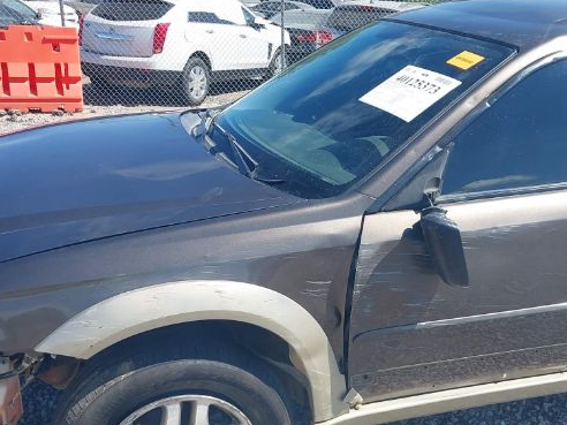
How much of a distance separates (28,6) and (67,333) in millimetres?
13766

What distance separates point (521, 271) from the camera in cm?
283

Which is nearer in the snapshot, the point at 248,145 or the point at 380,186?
the point at 380,186

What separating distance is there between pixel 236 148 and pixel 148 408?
3.84 feet

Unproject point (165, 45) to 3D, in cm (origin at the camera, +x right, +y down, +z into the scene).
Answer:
(-163, -231, 1128)

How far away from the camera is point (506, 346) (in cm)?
294

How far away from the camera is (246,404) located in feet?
8.88

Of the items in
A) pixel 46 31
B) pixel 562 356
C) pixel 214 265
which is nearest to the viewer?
pixel 214 265

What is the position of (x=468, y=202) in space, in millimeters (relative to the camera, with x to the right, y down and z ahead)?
(665, -38, 2784)

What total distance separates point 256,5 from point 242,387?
63.1 ft

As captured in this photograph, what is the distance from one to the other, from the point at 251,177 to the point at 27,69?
8.02 meters

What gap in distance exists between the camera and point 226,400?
268cm

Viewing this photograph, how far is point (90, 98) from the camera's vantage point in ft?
38.5

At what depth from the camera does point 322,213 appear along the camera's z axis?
2.67 metres

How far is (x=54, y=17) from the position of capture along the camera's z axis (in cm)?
1633

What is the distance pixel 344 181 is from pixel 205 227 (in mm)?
541

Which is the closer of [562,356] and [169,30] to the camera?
[562,356]

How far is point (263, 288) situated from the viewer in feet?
8.50

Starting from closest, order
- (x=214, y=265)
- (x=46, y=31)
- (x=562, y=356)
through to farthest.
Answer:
(x=214, y=265) < (x=562, y=356) < (x=46, y=31)

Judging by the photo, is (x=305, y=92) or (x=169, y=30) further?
(x=169, y=30)

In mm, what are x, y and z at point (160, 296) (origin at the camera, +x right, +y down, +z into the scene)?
(-384, 266, 2488)

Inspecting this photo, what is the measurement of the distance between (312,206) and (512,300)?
85cm

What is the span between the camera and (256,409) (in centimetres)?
272
